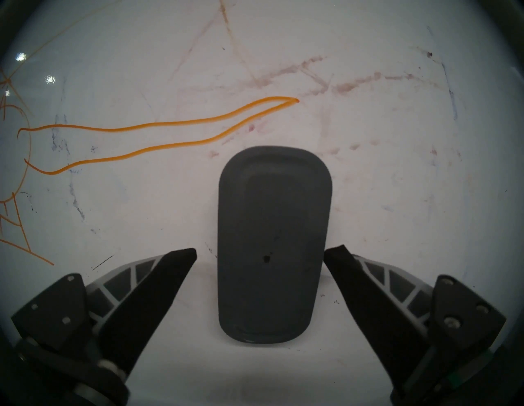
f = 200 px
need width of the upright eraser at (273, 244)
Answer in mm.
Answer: 58 mm
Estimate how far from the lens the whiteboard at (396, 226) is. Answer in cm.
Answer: 13.1 cm
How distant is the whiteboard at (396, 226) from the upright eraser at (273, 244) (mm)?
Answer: 94 mm
